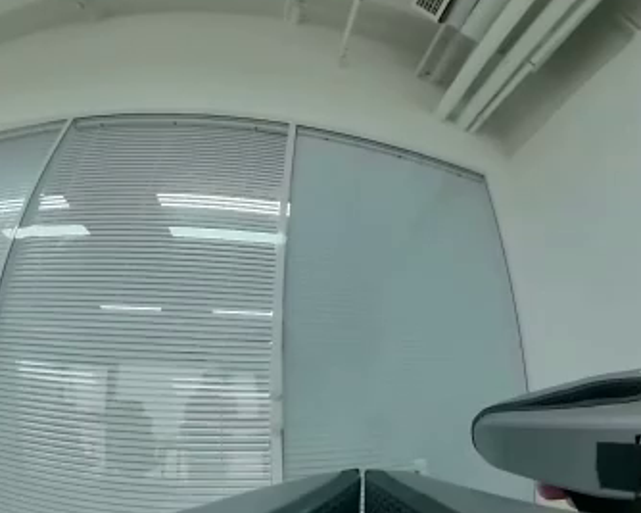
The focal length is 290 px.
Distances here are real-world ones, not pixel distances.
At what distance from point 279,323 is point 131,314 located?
51.1 cm

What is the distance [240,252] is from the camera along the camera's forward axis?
43.23 inches

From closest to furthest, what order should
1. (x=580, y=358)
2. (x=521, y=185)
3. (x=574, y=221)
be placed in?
(x=580, y=358), (x=574, y=221), (x=521, y=185)

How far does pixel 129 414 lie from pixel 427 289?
3.944 ft

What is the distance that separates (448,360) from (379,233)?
2.032 ft

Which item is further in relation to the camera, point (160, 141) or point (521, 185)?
point (521, 185)

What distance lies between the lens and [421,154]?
160.7cm

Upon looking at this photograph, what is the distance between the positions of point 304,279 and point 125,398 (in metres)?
0.73

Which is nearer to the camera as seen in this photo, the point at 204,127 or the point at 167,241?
the point at 167,241

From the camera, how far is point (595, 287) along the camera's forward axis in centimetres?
93.0

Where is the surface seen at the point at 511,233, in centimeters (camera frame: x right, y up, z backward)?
(108.1, 18.1, -149.1)

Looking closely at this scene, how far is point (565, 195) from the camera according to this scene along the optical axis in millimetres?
1219

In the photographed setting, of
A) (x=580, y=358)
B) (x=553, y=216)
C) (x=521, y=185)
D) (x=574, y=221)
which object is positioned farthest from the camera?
(x=521, y=185)

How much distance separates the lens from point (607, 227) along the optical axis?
95.2cm

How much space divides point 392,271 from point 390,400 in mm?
528

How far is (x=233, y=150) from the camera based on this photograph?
134.9 centimetres

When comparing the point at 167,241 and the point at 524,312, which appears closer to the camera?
the point at 167,241

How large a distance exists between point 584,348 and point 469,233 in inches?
31.26

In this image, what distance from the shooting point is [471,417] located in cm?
93.3

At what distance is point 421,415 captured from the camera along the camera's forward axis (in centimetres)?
90.9

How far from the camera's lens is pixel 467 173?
1.67 m

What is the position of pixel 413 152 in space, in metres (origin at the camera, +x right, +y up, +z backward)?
(0.501, 0.597, -1.598)

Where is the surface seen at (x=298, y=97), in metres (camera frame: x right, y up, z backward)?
(-0.135, 0.889, -1.613)
